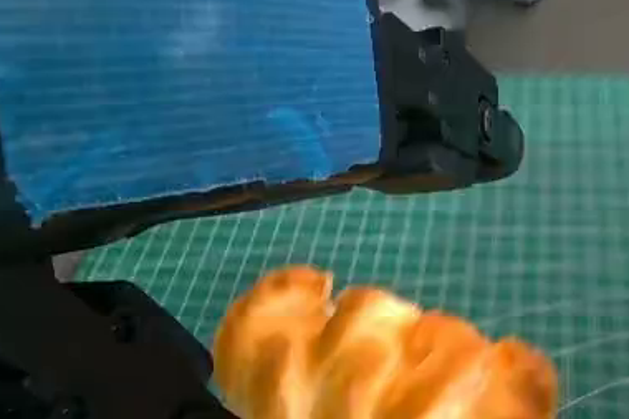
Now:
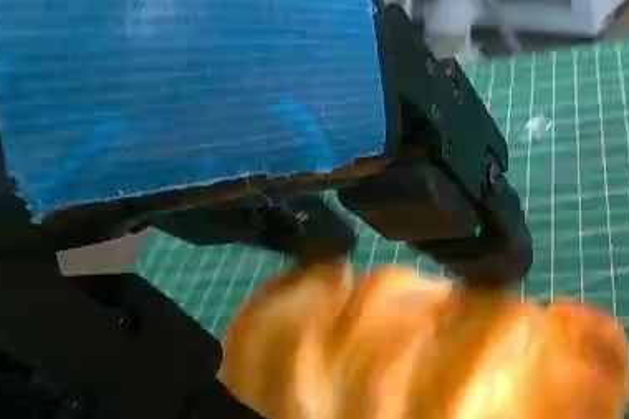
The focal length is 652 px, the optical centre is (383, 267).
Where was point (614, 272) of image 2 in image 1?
[542, 307]
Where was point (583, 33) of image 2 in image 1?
out of view
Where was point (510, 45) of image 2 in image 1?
out of view
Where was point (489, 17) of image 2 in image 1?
out of view
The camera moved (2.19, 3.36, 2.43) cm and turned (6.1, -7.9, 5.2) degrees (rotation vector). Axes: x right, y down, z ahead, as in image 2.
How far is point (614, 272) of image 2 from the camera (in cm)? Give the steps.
In image 1: (542, 307)
Lens distortion: small
Without the rotation = (542, 307) rotated by (-6.1, 7.9, -5.2) degrees = (650, 361)
Parallax in y = 361 - 272 = 89 px
Pixels from centre = 361 - 267 = 94 px
Depth = (focal length * move down - pixels from centre * move ahead) / parallax = (652 * 3.36 - 94 * 2.43) / 89 = (2190.72 - 228.42) / 89 = 1962.3 / 89 = 22.0 cm
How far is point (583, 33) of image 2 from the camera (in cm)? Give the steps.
In image 1: out of view, so can't triangulate
Depth by eye ≈ 156.5 cm
